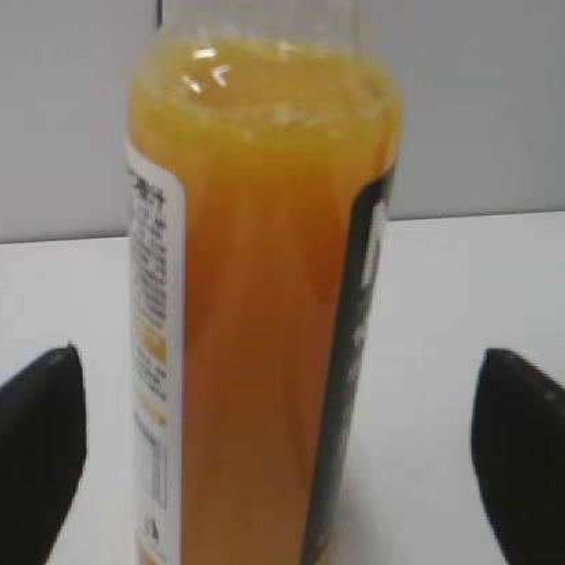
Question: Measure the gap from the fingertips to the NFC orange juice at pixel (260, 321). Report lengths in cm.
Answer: Around 1.3 cm.

